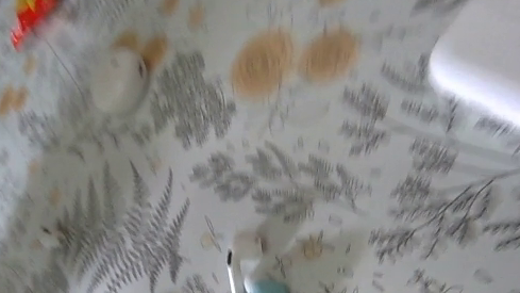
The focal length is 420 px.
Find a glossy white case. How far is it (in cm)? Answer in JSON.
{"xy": [501, 55], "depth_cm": 14.0}
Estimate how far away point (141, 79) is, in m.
0.29
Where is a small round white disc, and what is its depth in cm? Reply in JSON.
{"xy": [120, 80], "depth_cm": 29.0}
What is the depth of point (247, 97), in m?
0.24
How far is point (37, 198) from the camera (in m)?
0.37
